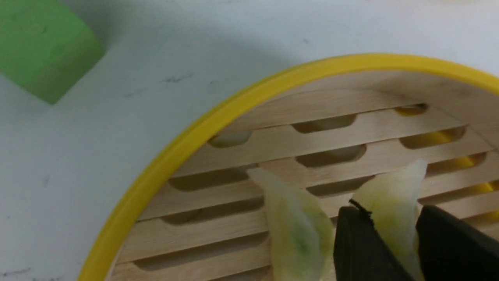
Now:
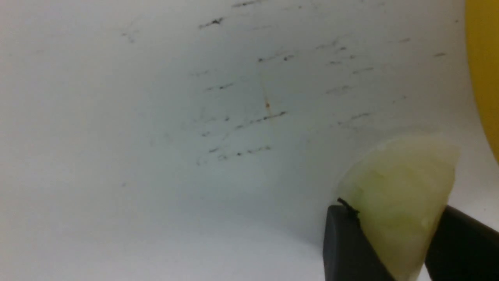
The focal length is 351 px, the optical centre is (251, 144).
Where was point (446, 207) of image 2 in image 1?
on the gripper
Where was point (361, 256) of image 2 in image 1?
on the gripper
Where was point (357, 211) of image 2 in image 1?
on the gripper
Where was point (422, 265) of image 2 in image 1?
on the gripper
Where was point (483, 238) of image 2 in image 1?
on the gripper
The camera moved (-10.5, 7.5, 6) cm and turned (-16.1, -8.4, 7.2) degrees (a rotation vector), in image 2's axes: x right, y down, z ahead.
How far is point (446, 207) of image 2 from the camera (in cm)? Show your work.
Match in image 1: it moves with the camera, so can't triangulate
Depth ≈ 11.3 cm
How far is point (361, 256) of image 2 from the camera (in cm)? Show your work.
Match in image 1: it moves with the camera, so can't triangulate
Depth ≈ 8.8 cm
